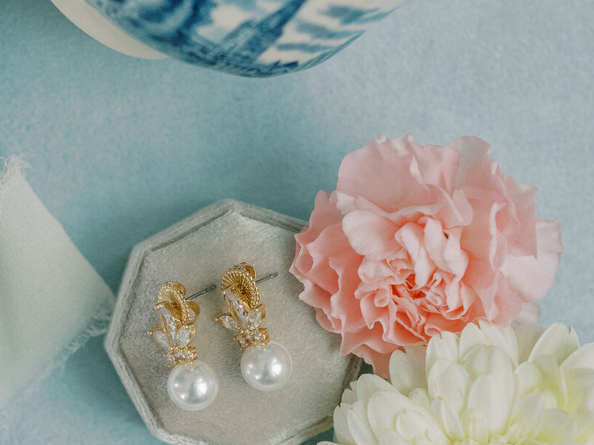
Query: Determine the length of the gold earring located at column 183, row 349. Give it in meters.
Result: about 0.03 meters
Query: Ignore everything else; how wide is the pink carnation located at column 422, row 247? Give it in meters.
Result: about 0.06 meters
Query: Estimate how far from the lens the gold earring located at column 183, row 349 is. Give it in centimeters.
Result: about 25 centimeters
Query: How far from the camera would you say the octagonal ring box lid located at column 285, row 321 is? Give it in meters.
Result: about 0.26 meters
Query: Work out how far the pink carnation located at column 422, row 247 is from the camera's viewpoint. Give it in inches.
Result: about 10 inches
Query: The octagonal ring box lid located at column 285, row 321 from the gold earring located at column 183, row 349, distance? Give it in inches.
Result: about 1 inch
